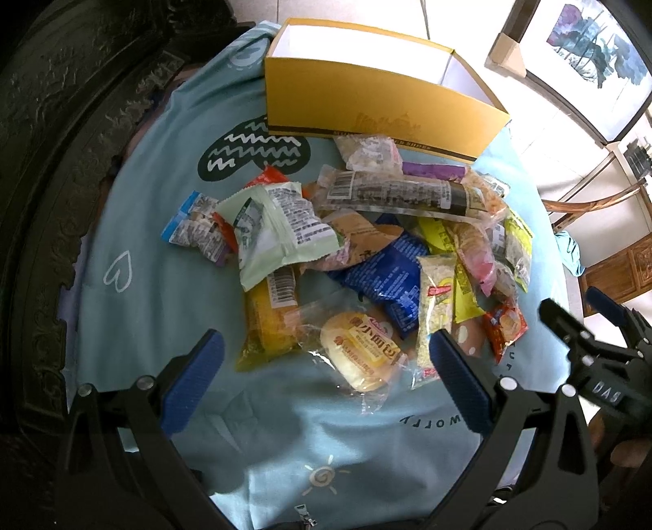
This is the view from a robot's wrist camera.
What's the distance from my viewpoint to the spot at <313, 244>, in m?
0.195 metres
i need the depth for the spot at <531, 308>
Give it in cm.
25.3 centimetres
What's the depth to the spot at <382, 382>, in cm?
17.3 centimetres
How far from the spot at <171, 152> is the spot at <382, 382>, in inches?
14.9 inches
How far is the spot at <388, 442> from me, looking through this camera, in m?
0.187 metres
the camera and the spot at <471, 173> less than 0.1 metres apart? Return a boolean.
false
